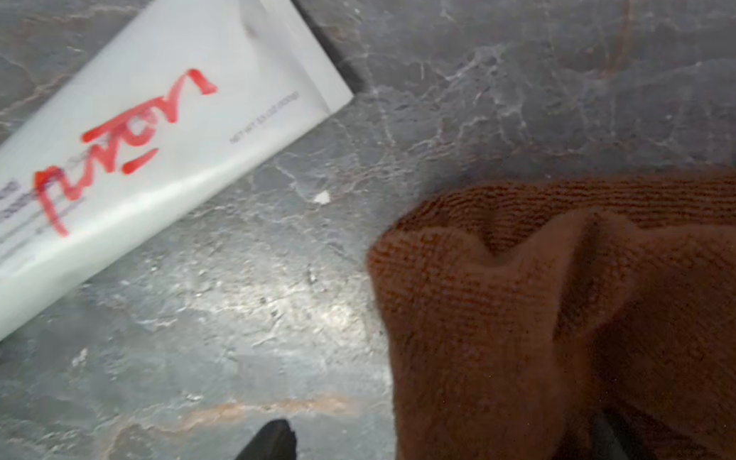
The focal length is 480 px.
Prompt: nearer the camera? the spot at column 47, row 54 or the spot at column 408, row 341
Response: spot at column 408, row 341

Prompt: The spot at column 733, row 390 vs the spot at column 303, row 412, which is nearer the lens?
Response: spot at column 733, row 390

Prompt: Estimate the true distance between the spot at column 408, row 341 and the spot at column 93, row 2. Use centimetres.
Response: 12.0

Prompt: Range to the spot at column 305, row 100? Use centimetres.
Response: 12.6

